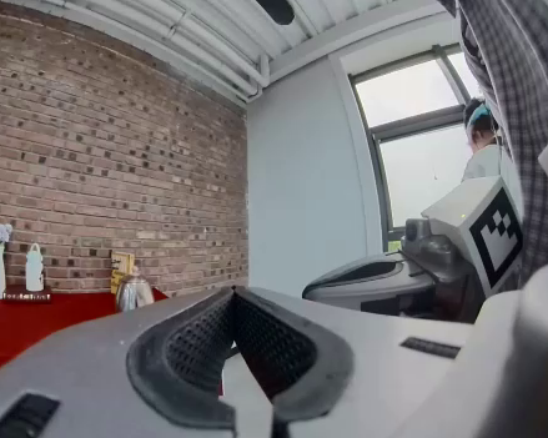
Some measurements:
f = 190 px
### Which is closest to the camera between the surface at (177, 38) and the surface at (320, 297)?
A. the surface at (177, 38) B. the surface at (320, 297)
B

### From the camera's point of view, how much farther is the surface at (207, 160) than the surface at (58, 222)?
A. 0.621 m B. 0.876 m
B

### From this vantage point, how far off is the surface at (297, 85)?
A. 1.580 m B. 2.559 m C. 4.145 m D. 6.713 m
A

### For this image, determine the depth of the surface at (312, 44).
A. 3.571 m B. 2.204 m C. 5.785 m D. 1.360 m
D

